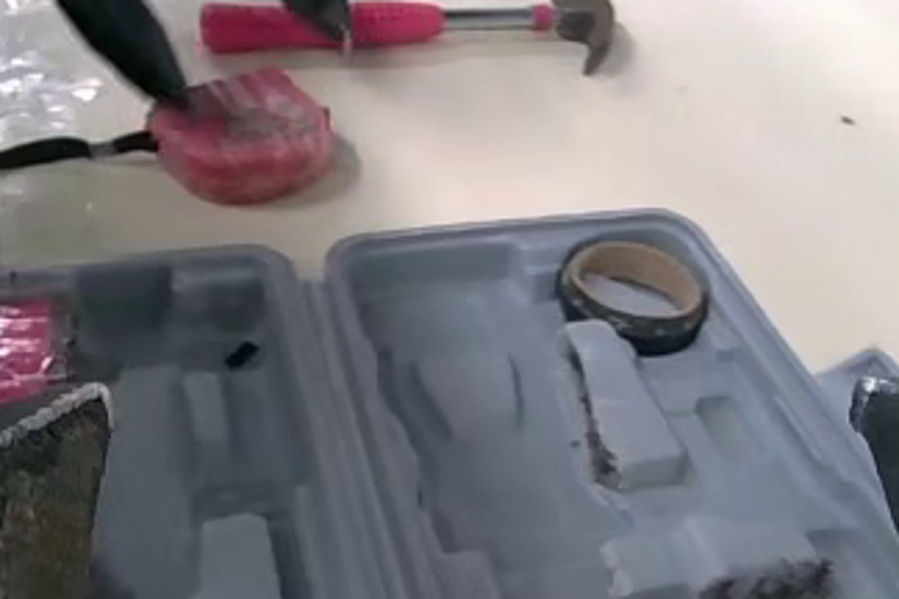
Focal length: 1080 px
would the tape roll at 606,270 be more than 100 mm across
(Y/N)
N

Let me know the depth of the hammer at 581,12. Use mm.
449 mm

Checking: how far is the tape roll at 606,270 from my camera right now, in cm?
32.3 cm

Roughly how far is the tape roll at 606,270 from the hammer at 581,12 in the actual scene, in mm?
173 mm

